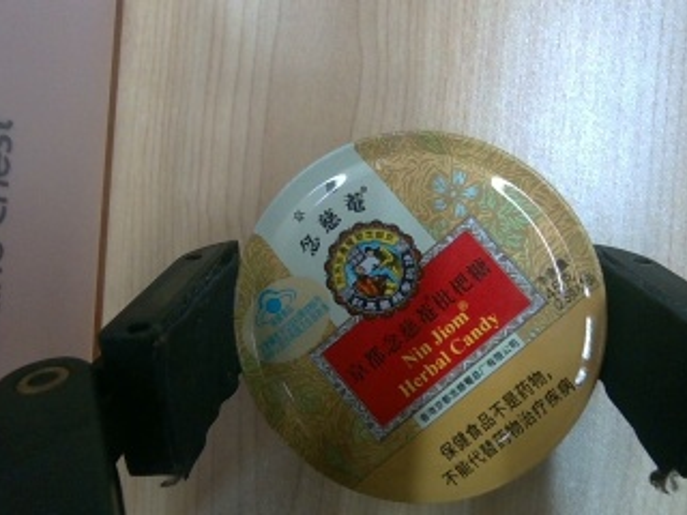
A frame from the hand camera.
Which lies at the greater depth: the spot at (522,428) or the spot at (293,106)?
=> the spot at (293,106)
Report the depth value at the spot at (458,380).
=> about 8.1 cm
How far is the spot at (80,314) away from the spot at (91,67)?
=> about 5.9 cm
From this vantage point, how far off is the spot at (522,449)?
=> about 8.1 cm
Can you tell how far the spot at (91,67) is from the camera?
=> about 11.2 cm
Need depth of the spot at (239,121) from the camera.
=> about 11.9 cm
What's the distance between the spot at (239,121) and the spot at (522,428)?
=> about 9.5 cm
